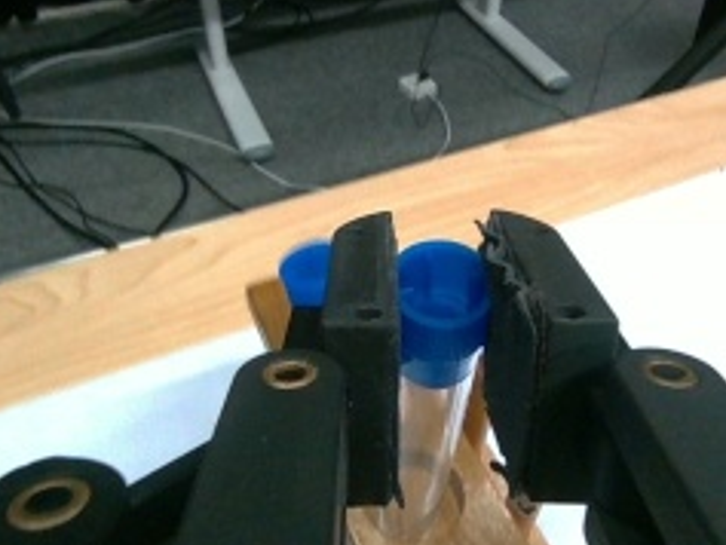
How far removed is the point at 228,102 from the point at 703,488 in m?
1.523

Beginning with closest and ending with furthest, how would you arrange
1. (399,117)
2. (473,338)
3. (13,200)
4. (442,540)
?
1. (473,338)
2. (442,540)
3. (13,200)
4. (399,117)

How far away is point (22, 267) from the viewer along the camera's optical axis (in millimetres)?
1191

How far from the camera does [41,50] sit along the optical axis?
171.3cm

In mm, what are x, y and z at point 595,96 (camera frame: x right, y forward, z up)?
(553, 1551, 418)

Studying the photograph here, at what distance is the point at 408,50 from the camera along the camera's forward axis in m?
1.712

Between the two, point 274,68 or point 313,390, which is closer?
point 313,390

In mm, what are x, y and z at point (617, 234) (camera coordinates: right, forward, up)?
(129, 334, 20)

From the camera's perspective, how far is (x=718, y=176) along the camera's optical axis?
36.6 cm

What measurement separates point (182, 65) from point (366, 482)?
5.723 feet

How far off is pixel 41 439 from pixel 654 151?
37.3cm

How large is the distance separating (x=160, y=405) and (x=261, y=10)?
1.790m

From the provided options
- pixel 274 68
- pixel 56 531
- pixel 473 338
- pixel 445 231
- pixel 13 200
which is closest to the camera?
pixel 56 531

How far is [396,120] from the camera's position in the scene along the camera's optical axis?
58.47 inches

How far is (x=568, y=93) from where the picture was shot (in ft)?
5.135

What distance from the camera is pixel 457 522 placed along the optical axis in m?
0.144

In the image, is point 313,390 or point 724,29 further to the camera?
point 724,29

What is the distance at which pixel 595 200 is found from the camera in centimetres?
38.2

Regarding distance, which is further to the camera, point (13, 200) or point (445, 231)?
point (13, 200)

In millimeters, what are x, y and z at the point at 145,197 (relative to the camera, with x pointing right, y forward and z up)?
(-431, 1325, 150)

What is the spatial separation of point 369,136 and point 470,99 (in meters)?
0.280

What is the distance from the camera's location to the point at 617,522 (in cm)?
7.4

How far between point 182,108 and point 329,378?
1578 millimetres
